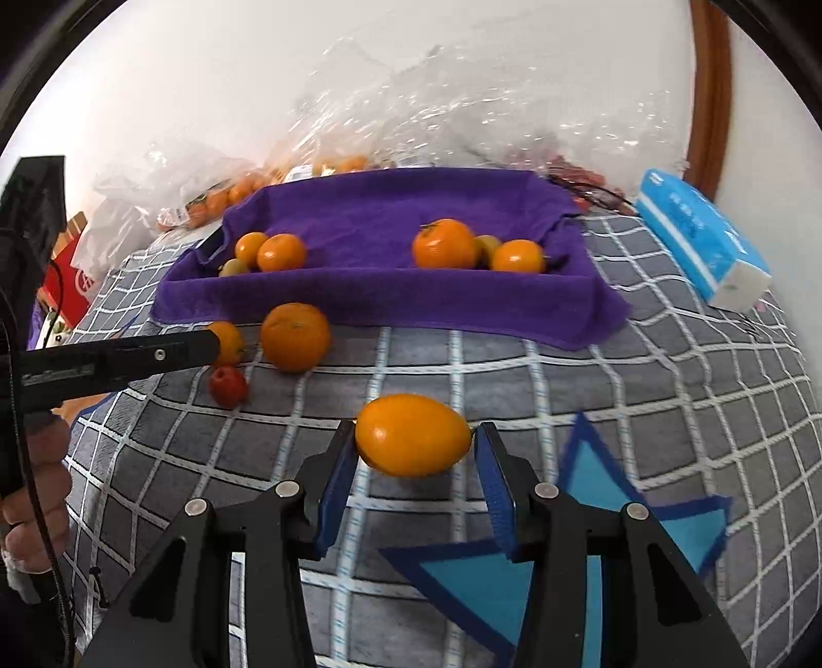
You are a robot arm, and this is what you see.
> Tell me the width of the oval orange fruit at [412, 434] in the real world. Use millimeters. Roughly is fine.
42 mm
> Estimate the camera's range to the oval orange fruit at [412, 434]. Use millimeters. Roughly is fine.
103 mm
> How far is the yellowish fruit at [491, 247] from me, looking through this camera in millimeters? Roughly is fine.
210 mm
